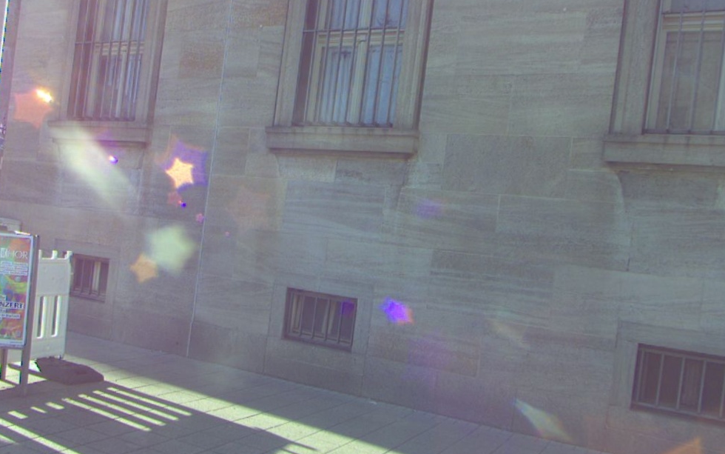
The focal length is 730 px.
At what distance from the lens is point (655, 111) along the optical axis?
6708 mm

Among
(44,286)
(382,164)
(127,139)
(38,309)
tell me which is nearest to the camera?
(38,309)

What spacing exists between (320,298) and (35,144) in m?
4.71

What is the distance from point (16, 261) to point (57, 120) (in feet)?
13.8

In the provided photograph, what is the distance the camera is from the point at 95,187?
8.90m

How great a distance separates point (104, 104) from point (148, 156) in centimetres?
101

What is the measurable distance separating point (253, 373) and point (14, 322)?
2909mm

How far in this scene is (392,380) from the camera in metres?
7.17

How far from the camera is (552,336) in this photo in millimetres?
6658

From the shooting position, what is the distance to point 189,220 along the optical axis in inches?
326

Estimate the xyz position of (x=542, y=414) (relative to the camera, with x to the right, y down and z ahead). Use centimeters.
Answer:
(154, 158, 662)

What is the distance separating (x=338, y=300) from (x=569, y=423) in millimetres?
2426

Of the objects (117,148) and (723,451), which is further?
(117,148)

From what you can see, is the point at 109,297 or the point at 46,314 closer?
the point at 46,314

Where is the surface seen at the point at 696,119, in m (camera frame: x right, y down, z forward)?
(2.71, -0.84, 6.56)

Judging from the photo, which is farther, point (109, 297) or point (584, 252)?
point (109, 297)

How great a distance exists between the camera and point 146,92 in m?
8.65

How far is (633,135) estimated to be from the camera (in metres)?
6.56

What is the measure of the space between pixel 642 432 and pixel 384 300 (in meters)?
2.47

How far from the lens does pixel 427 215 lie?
7.22 m

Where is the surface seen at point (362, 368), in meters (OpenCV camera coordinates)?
(-0.03, 1.35, 7.30)

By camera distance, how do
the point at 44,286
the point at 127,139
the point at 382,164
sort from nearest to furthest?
the point at 44,286
the point at 382,164
the point at 127,139

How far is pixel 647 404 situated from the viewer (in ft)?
21.3
